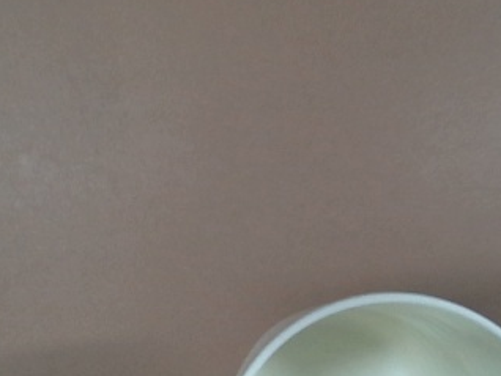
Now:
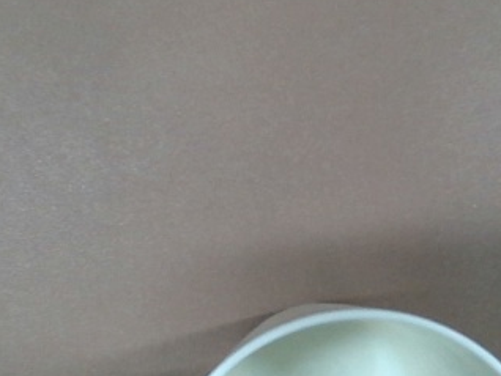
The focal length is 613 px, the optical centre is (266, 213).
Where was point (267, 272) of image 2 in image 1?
[196, 261]
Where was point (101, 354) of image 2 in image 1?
[100, 299]
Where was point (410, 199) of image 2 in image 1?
[278, 226]
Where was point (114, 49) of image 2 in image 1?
[121, 130]
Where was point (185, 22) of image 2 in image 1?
[162, 118]
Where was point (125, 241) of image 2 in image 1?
[119, 237]
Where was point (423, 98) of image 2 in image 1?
[290, 172]
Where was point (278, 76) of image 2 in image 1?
[211, 153]
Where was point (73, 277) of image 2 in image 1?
[88, 255]
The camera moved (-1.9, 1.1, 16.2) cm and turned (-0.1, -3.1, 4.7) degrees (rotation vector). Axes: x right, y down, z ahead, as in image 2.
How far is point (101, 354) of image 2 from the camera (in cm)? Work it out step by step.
In image 1: (100, 299)
Lens distortion: small
With the camera's turn undone = (100, 299) rotated by (0.1, 3.1, -4.7) degrees = (143, 309)
Shift in y = 309 - 354 = -45 px
Pixels from centre = 309 - 213 = 96 px
Depth = (focal length · move down - pixels from centre · move ahead) / shift = (613 · 1.1 - 96 · 16.2) / (-45) = (674.3 - 1555.2) / (-45) = -880.9 / (-45) = 19.6 cm
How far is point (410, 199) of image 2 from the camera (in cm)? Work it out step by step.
In image 1: (278, 226)
Lens distortion: small
With the camera's turn undone = (278, 226) rotated by (0.1, 3.1, -4.7) degrees = (312, 223)
Shift in x = 312 - 410 = -98 px
Pixels from centre = 312 - 266 = 46 px
Depth = (focal length · move right - pixels from centre · move ahead) / shift = (613 · (-1.9) - 46 · 16.2) / (-98) = (-1164.7 - 745.2) / (-98) = -1909.9 / (-98) = 19.5 cm
